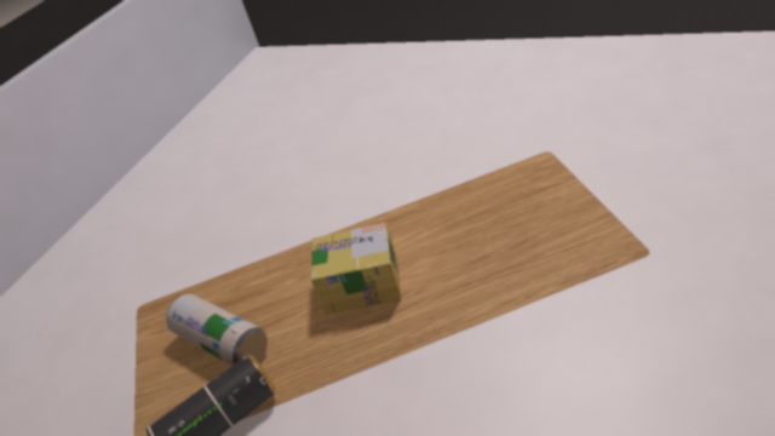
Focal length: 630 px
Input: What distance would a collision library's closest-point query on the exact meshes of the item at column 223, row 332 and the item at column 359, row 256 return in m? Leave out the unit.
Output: 0.074
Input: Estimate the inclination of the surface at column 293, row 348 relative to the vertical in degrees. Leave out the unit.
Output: 90
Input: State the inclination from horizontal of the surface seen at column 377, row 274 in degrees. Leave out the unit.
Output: 90
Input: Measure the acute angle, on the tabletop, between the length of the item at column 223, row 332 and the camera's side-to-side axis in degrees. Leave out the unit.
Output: 35
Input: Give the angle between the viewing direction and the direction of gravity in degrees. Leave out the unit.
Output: 51
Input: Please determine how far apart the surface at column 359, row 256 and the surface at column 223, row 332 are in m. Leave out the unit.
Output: 0.180
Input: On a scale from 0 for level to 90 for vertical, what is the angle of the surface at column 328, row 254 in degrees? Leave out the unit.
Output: 0
